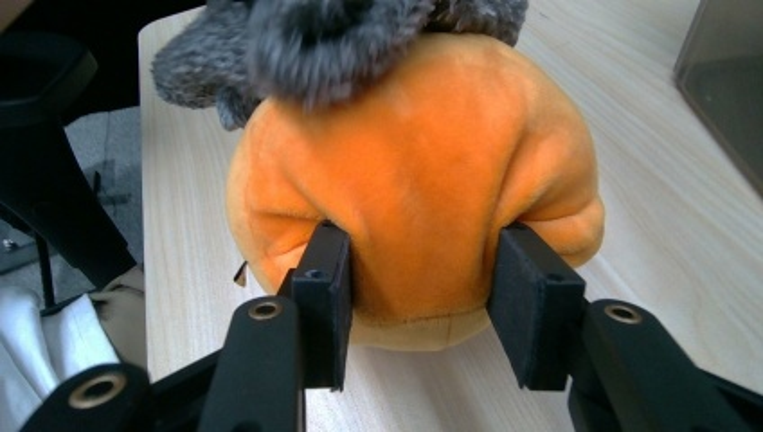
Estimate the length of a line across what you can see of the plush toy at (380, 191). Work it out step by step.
Actual size ≈ 9.0 cm
Opposite edges: (227, 211), (595, 165)
Size in the image = sqrt((595 - 227)^2 + (211 - 165)^2) = 371 px
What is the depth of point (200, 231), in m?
0.240
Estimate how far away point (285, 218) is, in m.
0.093
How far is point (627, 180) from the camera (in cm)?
22.1
